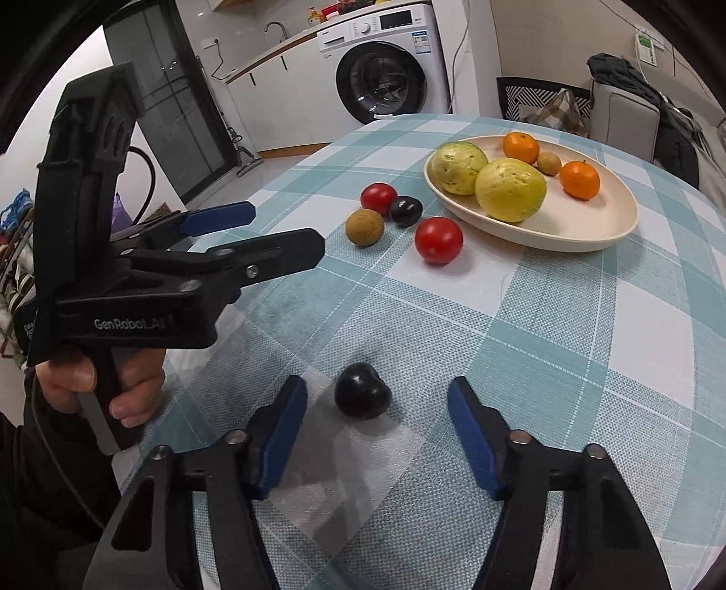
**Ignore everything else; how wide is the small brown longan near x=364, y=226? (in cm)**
~2.7 cm

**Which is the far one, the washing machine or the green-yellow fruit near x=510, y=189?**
the washing machine

